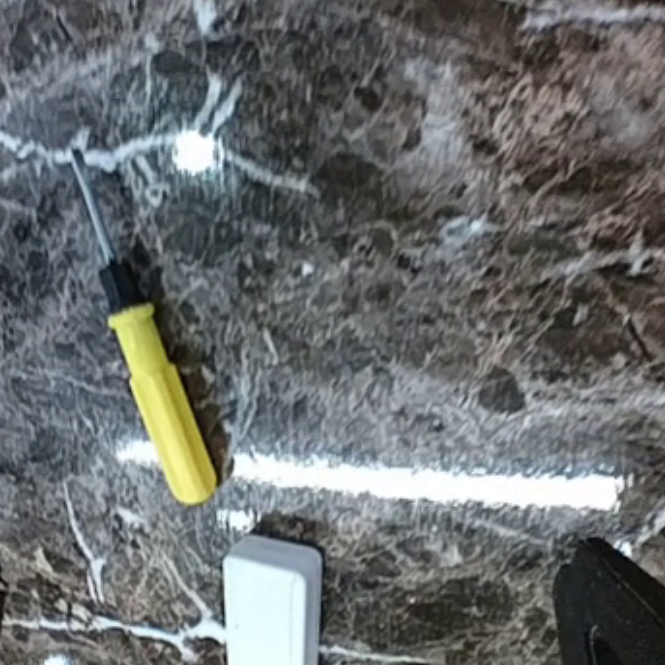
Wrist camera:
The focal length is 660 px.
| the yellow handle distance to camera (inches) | 9.6 |
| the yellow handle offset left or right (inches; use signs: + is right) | -1.9 |
